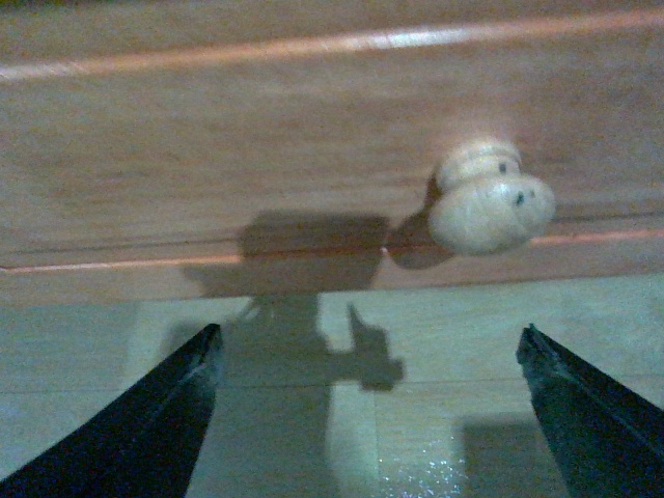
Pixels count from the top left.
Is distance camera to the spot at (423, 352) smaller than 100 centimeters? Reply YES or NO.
YES
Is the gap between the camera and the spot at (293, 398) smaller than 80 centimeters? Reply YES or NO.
YES
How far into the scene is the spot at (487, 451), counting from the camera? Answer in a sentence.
The estimated depth of the spot at (487, 451) from the camera is 37.5 centimeters.
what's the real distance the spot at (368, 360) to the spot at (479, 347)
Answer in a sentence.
The actual distance between the spot at (368, 360) and the spot at (479, 347) is close to 11.5 centimeters.
